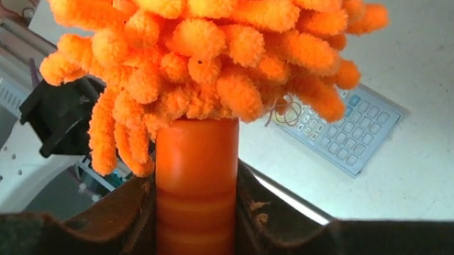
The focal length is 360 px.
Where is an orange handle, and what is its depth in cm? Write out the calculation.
Position in the image: (195, 150)
Edges: (157, 227), (234, 227)
Apparent span = 234 − 157 = 77 px
Actual span ≈ 2.3 cm
Distance = focal length × actual span / apparent span = 360 × 2.3 / 77 = 10.8 cm
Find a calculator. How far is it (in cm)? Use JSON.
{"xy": [348, 142], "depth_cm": 37.2}
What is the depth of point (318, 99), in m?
0.105
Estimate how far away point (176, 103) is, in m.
0.096
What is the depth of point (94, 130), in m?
0.104
